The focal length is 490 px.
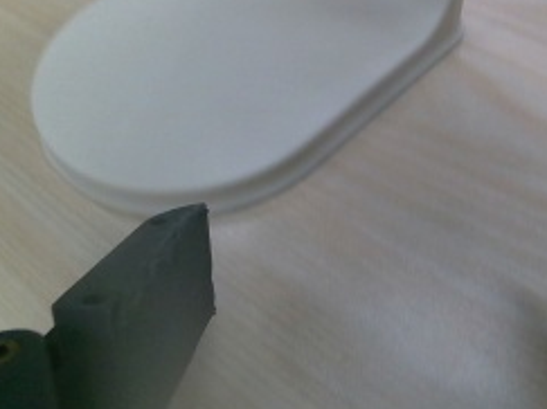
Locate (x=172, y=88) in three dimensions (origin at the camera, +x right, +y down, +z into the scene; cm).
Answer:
(-2.9, -3.5, 15.2)

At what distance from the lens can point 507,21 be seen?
16.0 centimetres

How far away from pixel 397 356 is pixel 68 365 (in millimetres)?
68

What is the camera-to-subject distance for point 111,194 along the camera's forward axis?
0.457 feet

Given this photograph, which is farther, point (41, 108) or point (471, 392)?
point (41, 108)

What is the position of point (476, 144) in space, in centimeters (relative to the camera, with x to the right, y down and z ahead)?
(5.9, -1.7, 13.4)

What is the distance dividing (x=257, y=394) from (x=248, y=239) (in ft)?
0.128

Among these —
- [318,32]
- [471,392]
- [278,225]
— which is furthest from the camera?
[318,32]

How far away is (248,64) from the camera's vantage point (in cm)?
15.3

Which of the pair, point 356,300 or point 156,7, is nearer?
point 356,300

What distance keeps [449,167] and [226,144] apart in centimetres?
6.2

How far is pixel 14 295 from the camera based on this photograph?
0.436ft

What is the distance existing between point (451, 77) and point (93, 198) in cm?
11.3

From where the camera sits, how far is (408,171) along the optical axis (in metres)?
0.133

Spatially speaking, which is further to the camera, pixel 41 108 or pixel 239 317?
pixel 41 108

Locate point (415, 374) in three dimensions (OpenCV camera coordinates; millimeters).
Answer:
(31, 37, 104)

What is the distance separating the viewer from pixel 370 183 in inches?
5.24

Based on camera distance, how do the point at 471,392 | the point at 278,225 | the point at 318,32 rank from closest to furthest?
the point at 471,392, the point at 278,225, the point at 318,32

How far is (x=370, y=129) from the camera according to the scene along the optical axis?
0.143 metres

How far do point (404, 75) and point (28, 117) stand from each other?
0.120 meters

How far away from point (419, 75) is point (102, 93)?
97 millimetres

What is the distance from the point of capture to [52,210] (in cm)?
14.6

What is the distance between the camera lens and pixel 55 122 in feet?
0.500
